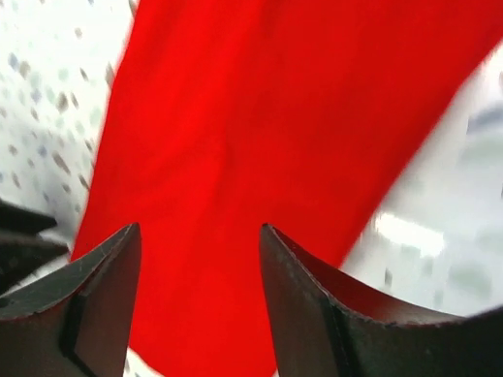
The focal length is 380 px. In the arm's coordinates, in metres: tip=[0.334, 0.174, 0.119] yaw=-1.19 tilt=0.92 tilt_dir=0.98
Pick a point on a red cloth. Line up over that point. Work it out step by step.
Red cloth: at (286, 75)
Where the gripper would land: (302, 195)
Offset right in the picture ≈ -0.009 m
Offset up in the picture ≈ 0.071 m
Picture right, in the arm's axes = (cos(yaw), sin(yaw)) = (cos(-1.19), sin(-1.19)) = (0.372, -0.928)
Picture up, in the arm's axes = (-sin(yaw), cos(yaw)) = (0.928, 0.372)
Move = offset right · picture right + offset up · picture up = -0.009 · (0.372, -0.928) + 0.071 · (0.928, 0.372) = (0.063, 0.035) m
Target = tip + move = (0.334, 0.174) + (0.063, 0.035) = (0.397, 0.209) m
Length of the move = √(0.063² + 0.035²) = 0.072 m
Lined up before moving (within 0.02 m)? 0.072 ≥ 0.02, so no
